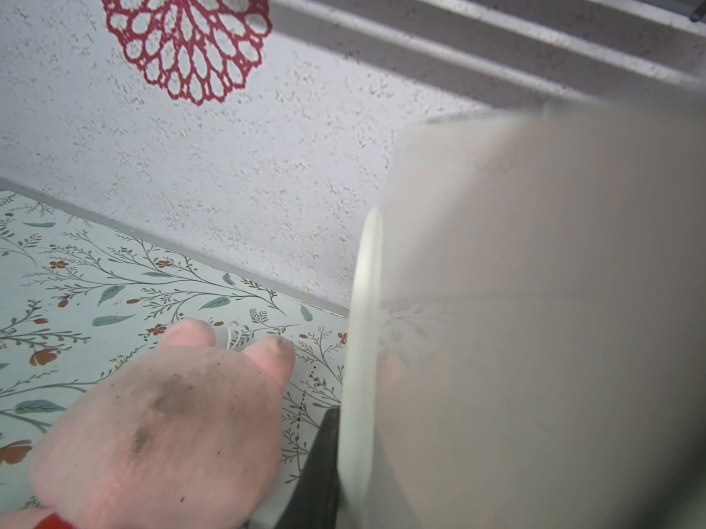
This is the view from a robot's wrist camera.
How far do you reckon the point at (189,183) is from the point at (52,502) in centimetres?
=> I'd say 35.5 centimetres.
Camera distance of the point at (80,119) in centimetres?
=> That's 40.4 centimetres.
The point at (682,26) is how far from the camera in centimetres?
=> Roughly 24.7 centimetres from the viewpoint.
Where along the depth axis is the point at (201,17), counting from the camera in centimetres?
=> Close to 32.8 centimetres.
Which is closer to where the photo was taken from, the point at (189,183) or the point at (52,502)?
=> That's the point at (52,502).
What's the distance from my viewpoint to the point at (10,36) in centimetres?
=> I'd estimate 37.8 centimetres.
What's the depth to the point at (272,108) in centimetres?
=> Looks like 35.2 centimetres.
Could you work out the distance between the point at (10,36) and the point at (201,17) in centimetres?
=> Estimated: 26.5 centimetres.
